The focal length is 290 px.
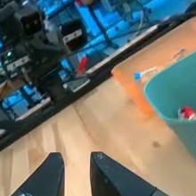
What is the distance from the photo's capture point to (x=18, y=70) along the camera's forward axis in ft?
1.83

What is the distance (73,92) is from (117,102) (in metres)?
0.18

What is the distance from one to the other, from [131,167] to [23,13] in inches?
14.18

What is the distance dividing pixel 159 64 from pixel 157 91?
0.20 meters

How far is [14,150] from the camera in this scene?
2.282 feet

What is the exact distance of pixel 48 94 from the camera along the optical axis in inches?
29.29

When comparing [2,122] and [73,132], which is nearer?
[73,132]

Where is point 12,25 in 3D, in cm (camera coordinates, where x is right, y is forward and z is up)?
(-17.5, 58.8, 14.8)

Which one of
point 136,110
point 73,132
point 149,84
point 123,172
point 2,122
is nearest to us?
point 123,172

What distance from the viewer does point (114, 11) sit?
13.330ft

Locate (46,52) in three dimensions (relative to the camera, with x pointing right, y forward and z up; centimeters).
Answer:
(-10.0, 55.9, 8.8)

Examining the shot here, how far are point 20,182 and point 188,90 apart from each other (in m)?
0.34

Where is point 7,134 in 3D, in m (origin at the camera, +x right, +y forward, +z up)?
(-0.248, 0.768, -0.101)

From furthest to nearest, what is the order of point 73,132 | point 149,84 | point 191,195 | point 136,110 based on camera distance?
point 73,132 → point 136,110 → point 149,84 → point 191,195

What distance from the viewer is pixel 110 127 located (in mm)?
531

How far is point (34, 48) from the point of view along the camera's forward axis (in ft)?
1.82

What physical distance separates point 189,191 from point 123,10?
13.181 feet

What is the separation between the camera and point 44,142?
0.63 m

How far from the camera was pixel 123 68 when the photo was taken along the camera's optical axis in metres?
0.58

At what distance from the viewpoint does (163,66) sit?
59.1 cm

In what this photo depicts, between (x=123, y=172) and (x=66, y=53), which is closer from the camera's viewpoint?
(x=123, y=172)

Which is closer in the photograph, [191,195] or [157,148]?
[191,195]

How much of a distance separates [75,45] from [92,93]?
163mm
